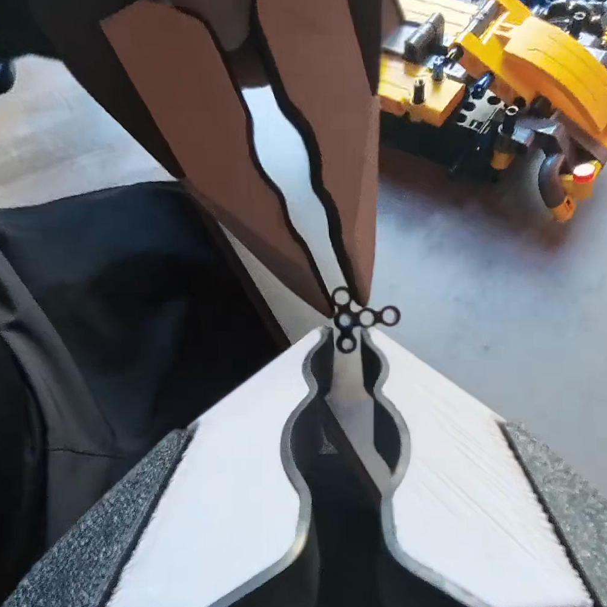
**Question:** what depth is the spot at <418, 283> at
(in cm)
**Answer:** 20.3 cm

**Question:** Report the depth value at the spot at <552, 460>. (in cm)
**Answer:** 8.0 cm

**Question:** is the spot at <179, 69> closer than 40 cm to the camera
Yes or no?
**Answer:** yes

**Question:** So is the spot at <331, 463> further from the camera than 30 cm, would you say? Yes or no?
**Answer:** no

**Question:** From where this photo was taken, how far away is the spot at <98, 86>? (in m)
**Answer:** 0.149 m

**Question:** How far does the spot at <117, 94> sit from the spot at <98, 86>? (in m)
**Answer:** 0.005 m

